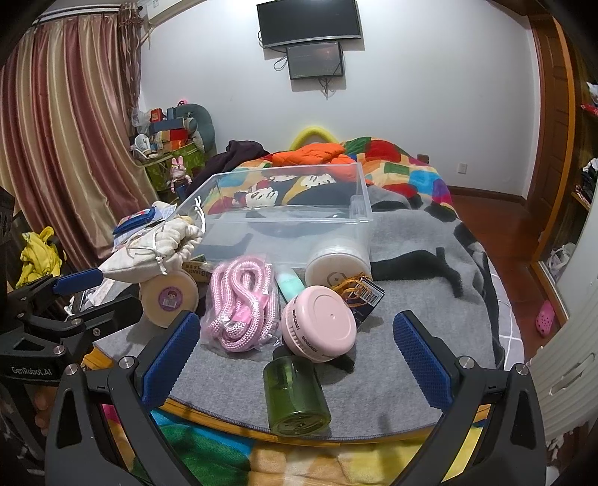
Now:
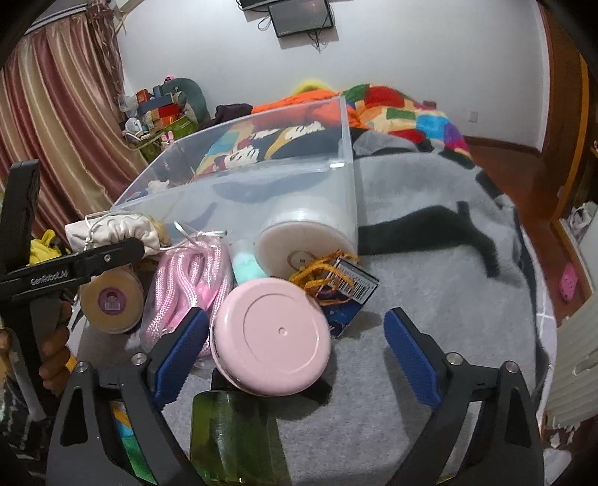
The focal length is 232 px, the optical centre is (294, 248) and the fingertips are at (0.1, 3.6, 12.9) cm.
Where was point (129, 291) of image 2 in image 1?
[187, 292]
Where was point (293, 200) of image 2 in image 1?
[334, 240]
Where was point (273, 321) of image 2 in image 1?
[327, 311]
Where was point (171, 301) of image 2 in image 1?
[231, 303]
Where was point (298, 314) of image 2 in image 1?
[339, 309]
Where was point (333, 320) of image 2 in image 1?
[355, 317]
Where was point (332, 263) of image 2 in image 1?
[358, 279]
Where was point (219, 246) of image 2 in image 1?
[268, 267]
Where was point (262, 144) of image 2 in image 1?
[281, 187]
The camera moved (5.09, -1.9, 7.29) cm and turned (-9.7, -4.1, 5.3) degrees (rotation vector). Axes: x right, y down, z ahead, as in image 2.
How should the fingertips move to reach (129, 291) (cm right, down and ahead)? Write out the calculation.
In image 1: (187, 292)
Lens distortion: too large to triangulate
Estimated depth ~ 16.2 cm
Right of the camera ~ -14.5 cm
Down from the camera ~ 3.8 cm
From the fingertips = (right, down, depth) - fingertips = (-14.5, 3.8, 16.2) - (0.1, 3.6, 12.9) = (-14.6, 0.2, 3.3) cm
Between the fingers? no
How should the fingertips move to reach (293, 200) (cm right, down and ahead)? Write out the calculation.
In image 1: (334, 240)
Lens distortion: small
Without the rotation = (334, 240) rotated by (9.7, 4.1, -5.3) degrees = (350, 195)
Parallax in x = 350 - 293 = 57 px
Pixels from centre = 350 - 294 = 56 px
Depth = (focal length * move right - pixels from centre * move ahead) / parallax = (232 * 5.09 - 56 * 7.29) / 57 = (1180.88 - 408.24) / 57 = 772.64 / 57 = 13.6 cm
Right of the camera = (x - centre x) * depth / focal length = (293 - 294) * 13.6 / 232 = -0.1 cm
Down from the camera = (y - centre y) * depth / focal length = (200 - 248) * 13.6 / 232 = -2.8 cm
From the fingertips = (right, down, depth) - fingertips = (-0.1, -2.8, 13.6) - (0.1, 3.6, 12.9) = (-0.2, -6.4, 0.7) cm
Between the fingers? no
